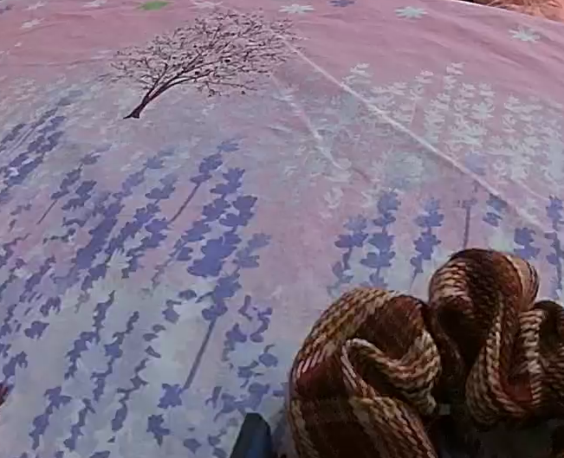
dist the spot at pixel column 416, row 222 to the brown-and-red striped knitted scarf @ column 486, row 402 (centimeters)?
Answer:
9.3
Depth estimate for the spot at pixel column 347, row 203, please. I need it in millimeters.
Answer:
190
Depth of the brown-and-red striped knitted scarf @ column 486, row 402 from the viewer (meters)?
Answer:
0.097
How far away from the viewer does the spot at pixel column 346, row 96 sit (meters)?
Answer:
0.246
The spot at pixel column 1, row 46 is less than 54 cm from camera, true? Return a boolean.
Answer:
true
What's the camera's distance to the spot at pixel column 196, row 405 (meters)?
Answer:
0.135
